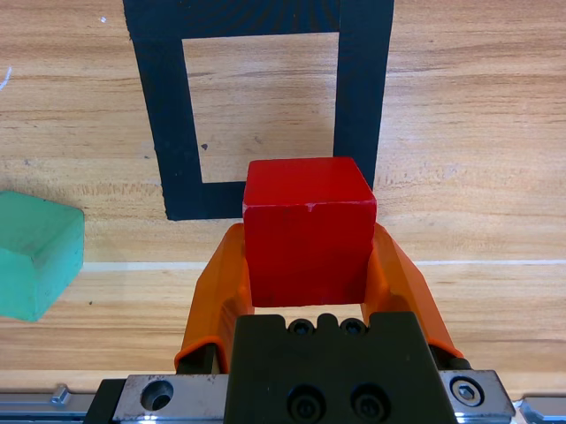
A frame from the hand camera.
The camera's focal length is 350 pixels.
left or right: which way does the red cube at pixel (x=309, y=208) go to reach the green cube at pixel (x=42, y=231)?
(a) left
(b) right
Answer: a
if the fingers only open to 2 cm, is the red cube at pixel (x=309, y=208) too wide for them?
(a) Yes
(b) No
Answer: a
The red cube at pixel (x=309, y=208) is staying where it is; to get the green cube at pixel (x=42, y=231) there, must it go farther from the camera or closer to it?
(a) farther
(b) closer
Answer: b
